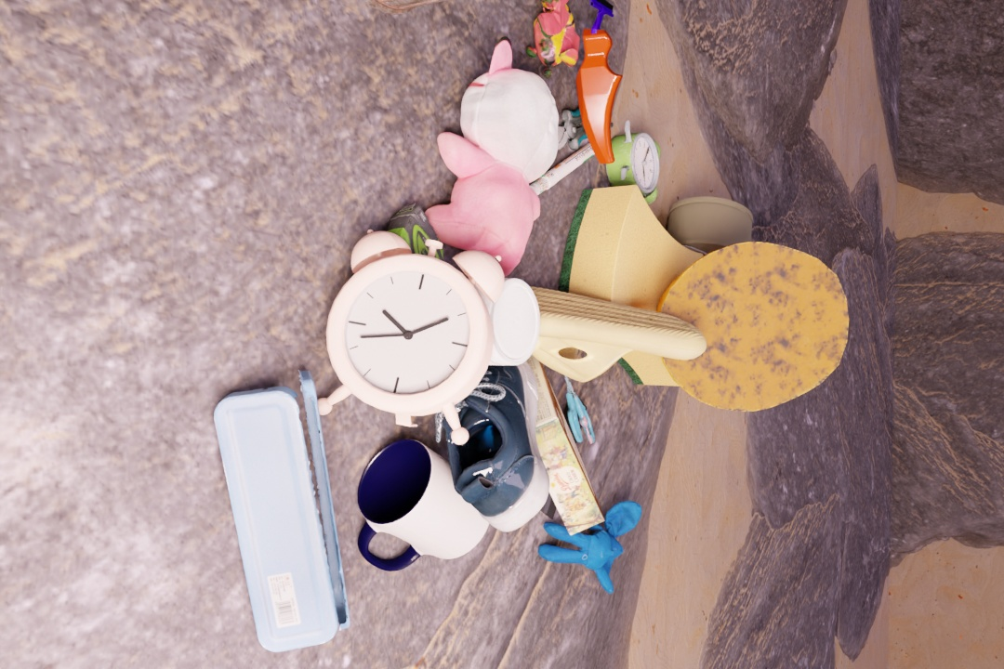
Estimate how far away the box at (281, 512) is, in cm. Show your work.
Opposite edges: (261, 388), (309, 647)
Real size ≈ 20.7 cm
Size in the image = √((309 - 261)² + (647 - 388)²) = 263 px
Focal length ≈ 850 px
Distance = focal length × real size / size in the image = 850 × 20.7 / 263 = 66.9 cm
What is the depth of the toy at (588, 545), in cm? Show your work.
Opposite edges: (638, 503), (605, 592)
Real size ≈ 11.5 cm
Size in the image = √((638 - 605)² + (592 - 503)²) = 95 px
Distance = focal length × real size / size in the image = 850 × 11.5 / 95 = 102.9 cm
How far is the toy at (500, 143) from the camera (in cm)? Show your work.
Opposite edges: (511, 47), (437, 236)
Real size ≈ 20.4 cm
Size in the image = √((511 - 437)² + (236 - 47)²) = 203 px
Distance = focal length × real size / size in the image = 850 × 20.4 / 203 = 85.4 cm
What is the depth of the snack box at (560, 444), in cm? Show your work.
Opposite edges: (526, 362), (589, 529)
Real size ≈ 18.9 cm
Size in the image = √((589 - 526)² + (529 - 362)²) = 178 px
Distance = focal length × real size / size in the image = 850 × 18.9 / 178 = 90.3 cm
